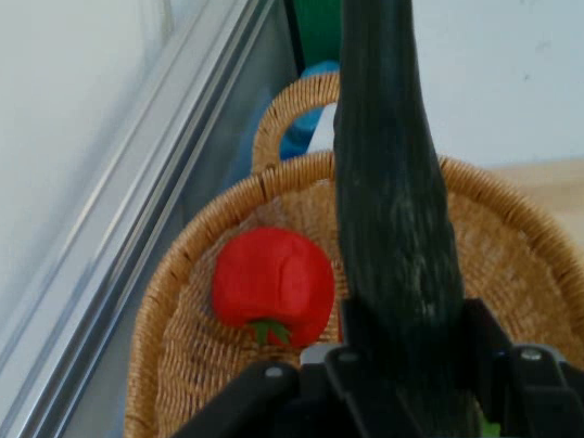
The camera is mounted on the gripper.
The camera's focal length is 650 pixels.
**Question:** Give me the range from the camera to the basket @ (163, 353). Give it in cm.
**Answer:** 39.7 cm

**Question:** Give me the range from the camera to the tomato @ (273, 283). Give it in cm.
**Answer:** 38.7 cm

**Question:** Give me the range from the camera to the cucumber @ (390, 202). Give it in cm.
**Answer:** 16.6 cm

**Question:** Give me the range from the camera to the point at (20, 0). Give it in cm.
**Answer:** 48.4 cm

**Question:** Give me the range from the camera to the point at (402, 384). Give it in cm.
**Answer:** 16.6 cm

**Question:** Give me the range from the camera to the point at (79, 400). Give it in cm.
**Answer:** 52.8 cm

